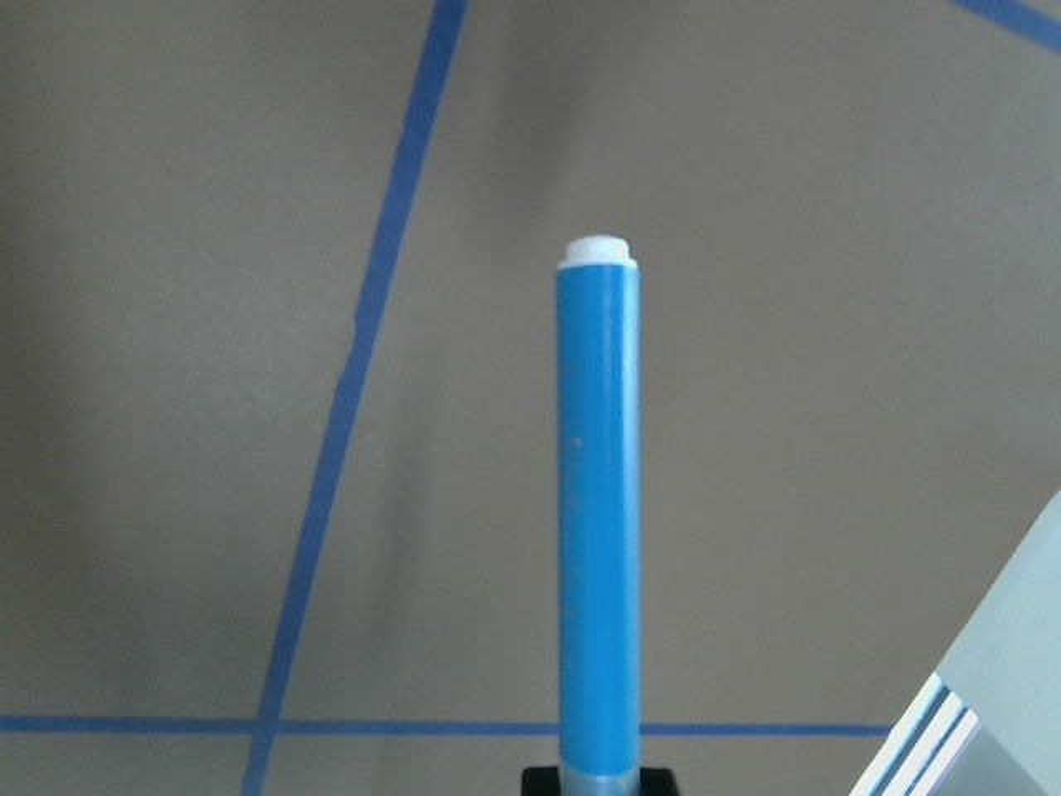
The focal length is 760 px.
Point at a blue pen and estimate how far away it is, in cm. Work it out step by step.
Pixel: (599, 274)
Opposite edges: (559, 515), (637, 515)
Size in pixels = 637 − 559 = 78 px
Actual size ≈ 1.3 cm
Depth = focal length × actual size / size in pixels = 760 × 1.3 / 78 = 12.7 cm
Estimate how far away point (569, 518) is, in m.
0.131
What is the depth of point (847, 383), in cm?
36.0
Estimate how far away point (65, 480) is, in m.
0.285
